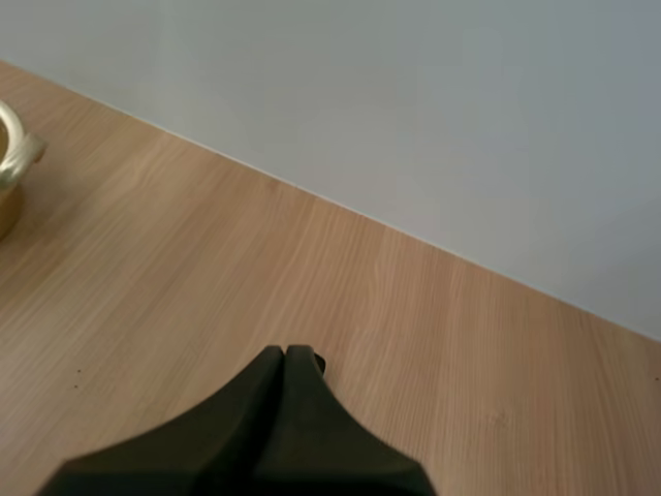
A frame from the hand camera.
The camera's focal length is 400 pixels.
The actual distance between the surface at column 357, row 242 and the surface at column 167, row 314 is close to 0.20 m.
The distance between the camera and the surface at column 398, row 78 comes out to 0.33 m.
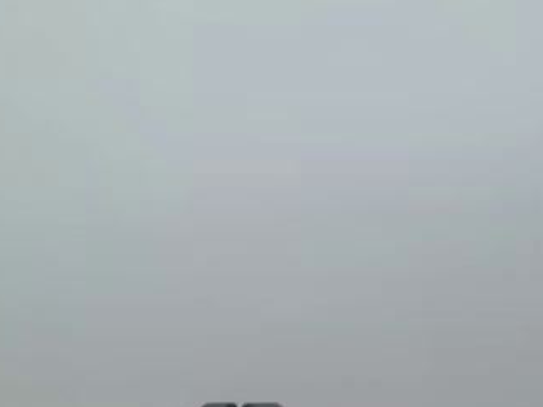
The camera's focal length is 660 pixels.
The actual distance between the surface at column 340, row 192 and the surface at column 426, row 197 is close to 0.06 m.
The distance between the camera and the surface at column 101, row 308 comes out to 0.44 m.
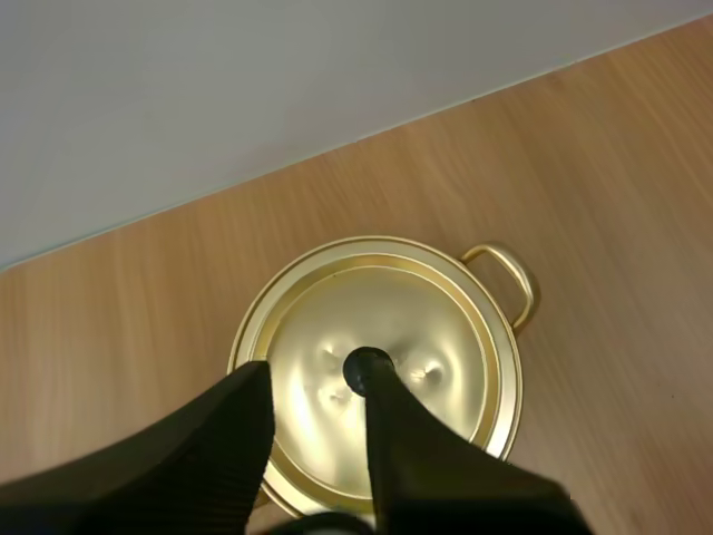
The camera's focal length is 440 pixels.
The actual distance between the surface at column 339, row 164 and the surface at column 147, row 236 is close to 0.18 m.
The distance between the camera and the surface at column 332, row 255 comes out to 0.28 m.
